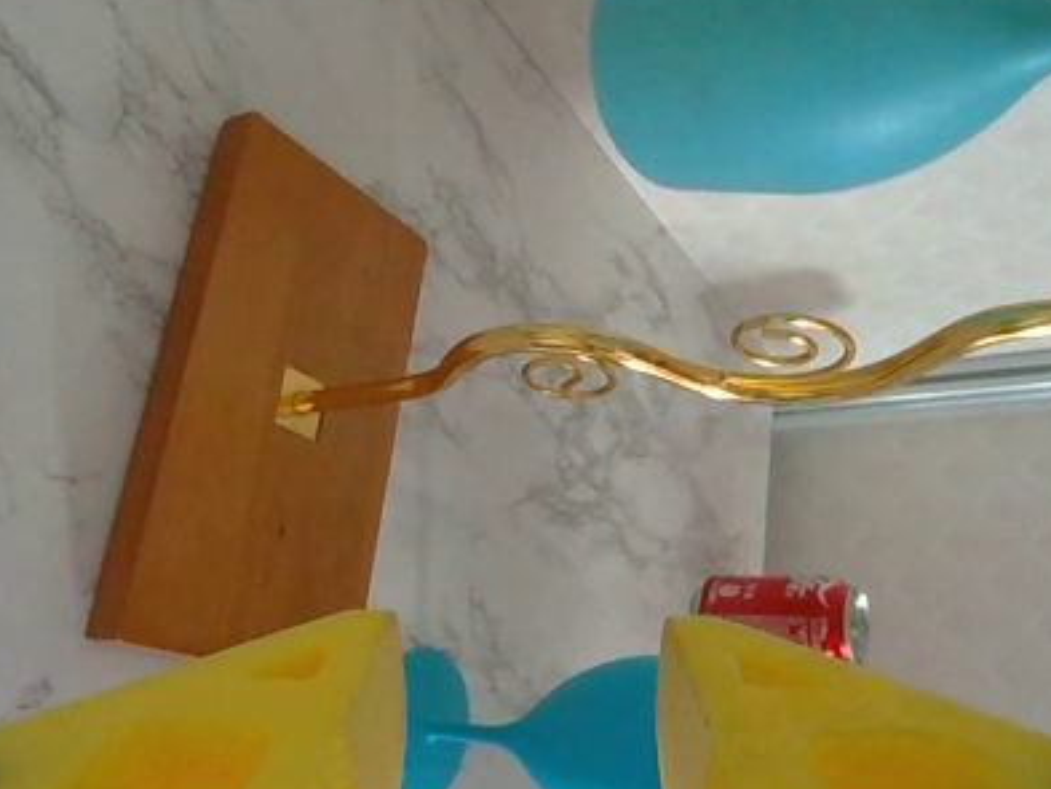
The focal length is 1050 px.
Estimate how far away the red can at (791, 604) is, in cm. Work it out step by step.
Actual size ≈ 11.5 cm
Endpoints: (709, 579), (867, 628)
Size in the image = sqrt((867 - 709)^2 + (628 - 579)^2) = 165 px
Distance = focal length * actual size / size in the image = 1050 * 11.5 / 165 = 73.2 cm
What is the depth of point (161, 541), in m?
0.367
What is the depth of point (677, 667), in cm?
8.5
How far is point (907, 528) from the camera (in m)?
0.914
